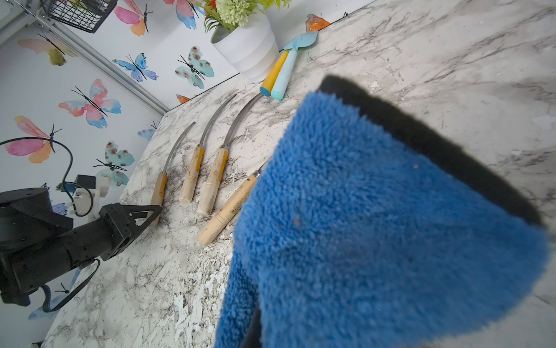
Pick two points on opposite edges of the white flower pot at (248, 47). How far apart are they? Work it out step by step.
Physical size ≈ 11.0 cm
Opposite edges: (226, 59), (275, 39)
Size in the image = √((275 − 226)² + (59 − 39)²) = 53 px
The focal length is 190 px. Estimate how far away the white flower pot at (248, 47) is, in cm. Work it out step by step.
Depth = focal length × physical size / size in the image = 190 × 11.0 / 53 = 39.4 cm
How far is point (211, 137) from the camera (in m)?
0.474
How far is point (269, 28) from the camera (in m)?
0.399
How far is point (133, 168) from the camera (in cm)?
70.6
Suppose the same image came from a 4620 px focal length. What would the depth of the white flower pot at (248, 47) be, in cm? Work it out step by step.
Depth = focal length × physical size / size in the image = 4620 × 11.0 / 53 = 958.9 cm
